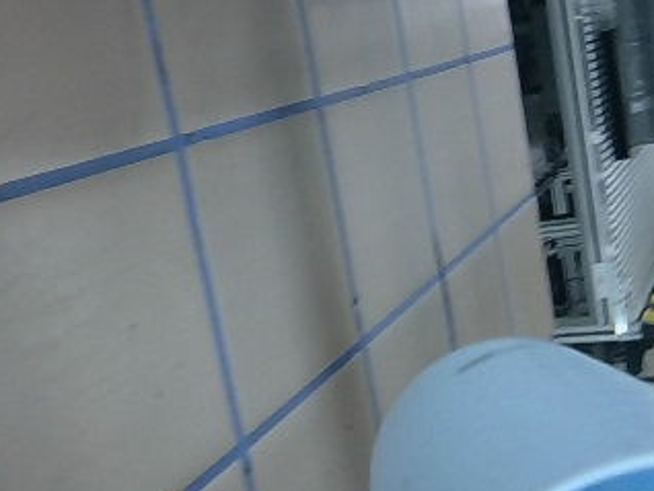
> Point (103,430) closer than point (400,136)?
yes
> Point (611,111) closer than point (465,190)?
no
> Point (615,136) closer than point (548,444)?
no
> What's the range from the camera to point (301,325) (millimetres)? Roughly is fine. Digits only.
846
